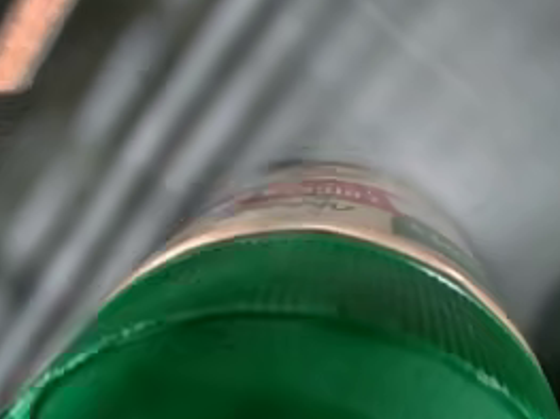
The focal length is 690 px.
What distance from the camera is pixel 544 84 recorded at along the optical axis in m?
0.127

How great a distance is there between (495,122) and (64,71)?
0.274ft

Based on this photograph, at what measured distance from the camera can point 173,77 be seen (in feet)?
0.459

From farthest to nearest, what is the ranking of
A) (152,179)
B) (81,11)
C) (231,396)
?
(152,179), (81,11), (231,396)

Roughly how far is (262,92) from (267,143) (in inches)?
0.41

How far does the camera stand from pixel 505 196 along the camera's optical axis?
134mm

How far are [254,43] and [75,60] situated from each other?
0.035 m

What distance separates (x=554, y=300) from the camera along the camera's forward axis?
5.40 inches

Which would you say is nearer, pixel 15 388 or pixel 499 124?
pixel 499 124

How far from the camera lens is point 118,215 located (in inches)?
5.92

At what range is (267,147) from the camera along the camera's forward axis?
5.55 inches

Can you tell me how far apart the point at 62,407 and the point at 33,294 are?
9.9 centimetres

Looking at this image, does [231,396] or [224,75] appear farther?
[224,75]

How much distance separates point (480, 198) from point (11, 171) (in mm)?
95

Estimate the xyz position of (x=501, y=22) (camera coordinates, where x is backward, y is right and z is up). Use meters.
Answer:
(-0.126, 0.041, 0.035)

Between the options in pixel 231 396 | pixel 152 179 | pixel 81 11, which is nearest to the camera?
pixel 231 396

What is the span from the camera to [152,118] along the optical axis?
14.3cm

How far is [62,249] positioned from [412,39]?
8.7cm

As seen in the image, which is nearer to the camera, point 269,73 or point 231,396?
point 231,396

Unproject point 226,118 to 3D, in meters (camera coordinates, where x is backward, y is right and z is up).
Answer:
(-0.141, -0.011, 0.019)

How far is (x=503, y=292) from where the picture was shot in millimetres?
139

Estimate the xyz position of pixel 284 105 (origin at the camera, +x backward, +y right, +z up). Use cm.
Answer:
(-13.8, 0.1, 2.1)

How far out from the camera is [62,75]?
13.4 centimetres
